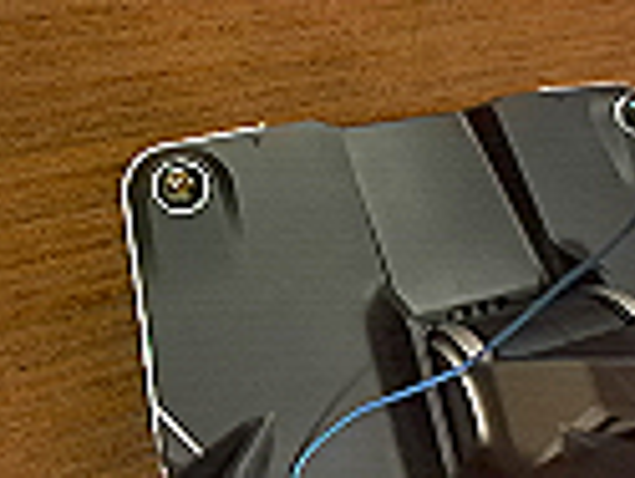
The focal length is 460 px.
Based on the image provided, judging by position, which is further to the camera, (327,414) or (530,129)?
(530,129)

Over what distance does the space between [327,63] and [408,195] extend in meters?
0.26

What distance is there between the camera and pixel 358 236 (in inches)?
18.39

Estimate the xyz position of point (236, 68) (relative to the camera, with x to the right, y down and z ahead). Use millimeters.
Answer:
(-114, -241, 658)

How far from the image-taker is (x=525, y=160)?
0.53 m

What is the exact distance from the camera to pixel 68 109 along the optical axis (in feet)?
2.04

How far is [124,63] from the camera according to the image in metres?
0.66

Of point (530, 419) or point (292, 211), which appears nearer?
point (530, 419)

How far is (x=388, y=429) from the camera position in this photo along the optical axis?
0.40 meters

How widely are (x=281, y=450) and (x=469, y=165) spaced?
382 mm

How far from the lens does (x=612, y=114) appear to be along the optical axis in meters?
0.56

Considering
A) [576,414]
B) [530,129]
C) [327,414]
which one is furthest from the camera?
[530,129]

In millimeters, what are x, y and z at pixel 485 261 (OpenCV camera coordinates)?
(187, 25, 506)

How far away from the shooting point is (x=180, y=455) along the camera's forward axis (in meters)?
0.40

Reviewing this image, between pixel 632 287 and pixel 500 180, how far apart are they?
0.19m

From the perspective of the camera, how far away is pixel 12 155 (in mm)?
606

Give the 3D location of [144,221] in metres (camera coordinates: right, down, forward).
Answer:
(-0.164, -0.017, 0.445)

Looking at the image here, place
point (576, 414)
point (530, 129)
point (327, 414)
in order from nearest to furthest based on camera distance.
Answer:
point (576, 414)
point (327, 414)
point (530, 129)

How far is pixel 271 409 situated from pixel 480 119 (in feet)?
1.38

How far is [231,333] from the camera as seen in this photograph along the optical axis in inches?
16.85

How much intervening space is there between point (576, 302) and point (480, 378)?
0.417ft

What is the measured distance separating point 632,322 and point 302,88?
0.47 metres

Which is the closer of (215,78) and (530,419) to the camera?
(530,419)
